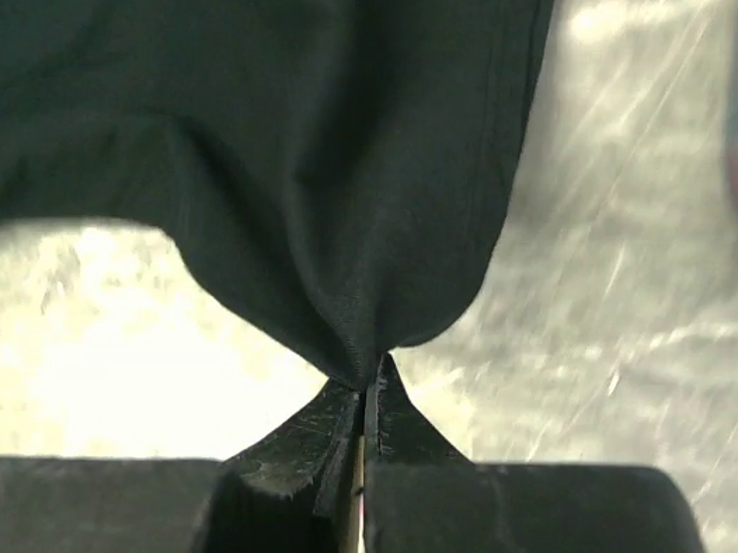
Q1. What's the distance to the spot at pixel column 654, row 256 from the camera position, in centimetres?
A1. 29.7 cm

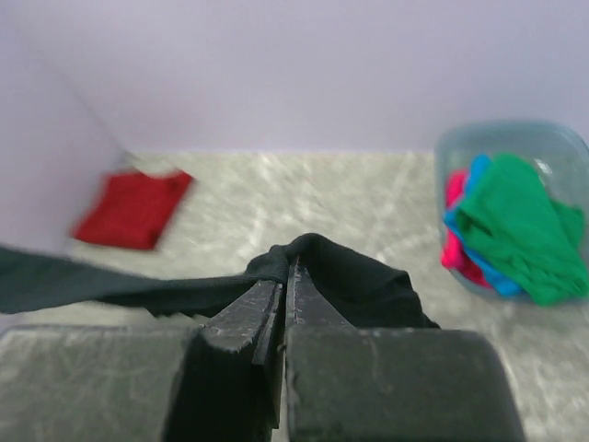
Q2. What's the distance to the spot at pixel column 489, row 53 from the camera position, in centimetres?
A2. 59.5 cm

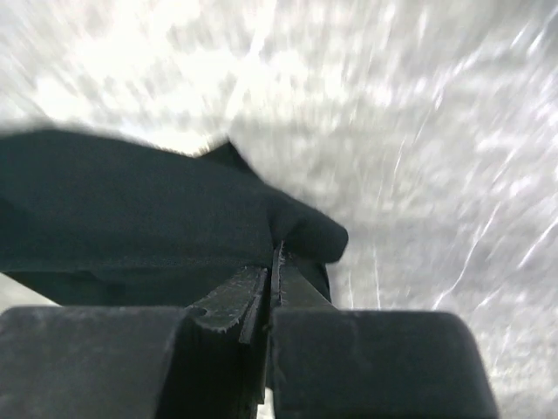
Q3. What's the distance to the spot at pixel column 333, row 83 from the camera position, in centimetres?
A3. 27.9 cm

